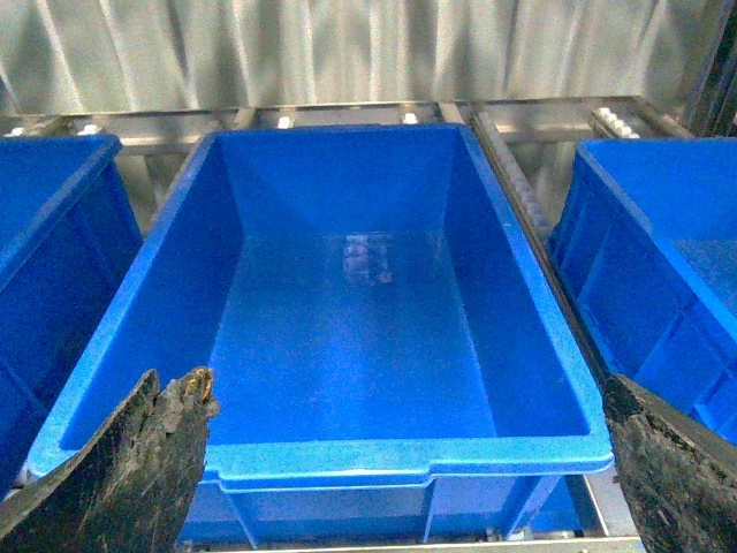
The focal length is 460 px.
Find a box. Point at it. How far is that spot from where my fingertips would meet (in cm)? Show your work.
Where the fingertips would meet: pixel (404, 385), depth ≈ 10.0 cm
Box: pixel (403, 460), depth ≈ 26.1 cm
Forward = object depth - fingertip depth = 26.1 - 10.0 = 16.1 cm
Right of the fingertips ≈ 1.2 cm
Down from the fingertips ≈ 7.9 cm
Total distance = √(forward² + right² + down²) = √(16.1² + 1.2² + 7.9²) = 18.0 cm
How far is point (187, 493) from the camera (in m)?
0.092
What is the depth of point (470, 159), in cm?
59.3
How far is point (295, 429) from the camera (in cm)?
47.2
